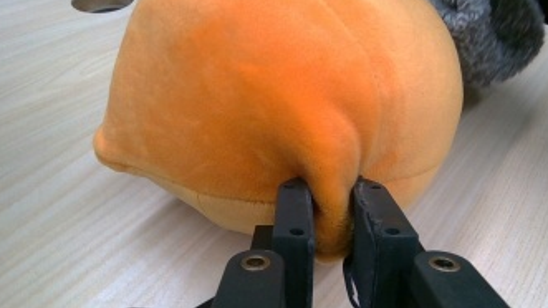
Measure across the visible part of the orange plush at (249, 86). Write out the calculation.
Real size ≈ 10.0 cm
Opposite edges: (123, 44), (445, 151)
Size in pixels = √((445 − 123)² + (151 − 44)²) = 339 px
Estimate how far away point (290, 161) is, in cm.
9.1
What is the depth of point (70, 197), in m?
0.17
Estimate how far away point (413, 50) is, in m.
0.09
